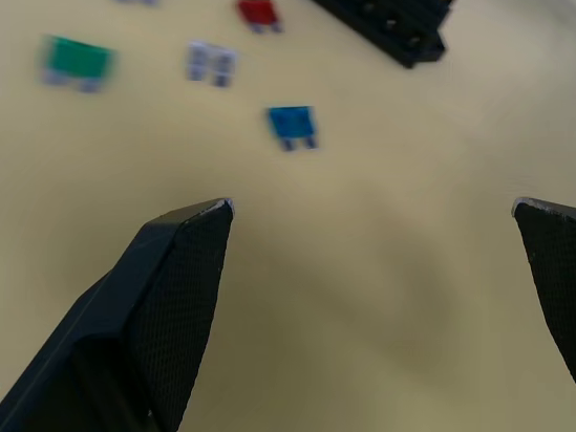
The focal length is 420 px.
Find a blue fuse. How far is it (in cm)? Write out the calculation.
Pixel: (292, 123)
Edge pixels: (271, 129), (315, 126)
Apparent size = √((315 - 271)² + (129 - 126)²) = 44 px
Physical size ≈ 1.8 cm
Distance from the camera = focal length · physical size / apparent size = 420 · 1.8 / 44 = 17.2 cm
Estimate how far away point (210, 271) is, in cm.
8.7
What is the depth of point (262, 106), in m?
0.173
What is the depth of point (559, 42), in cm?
32.0
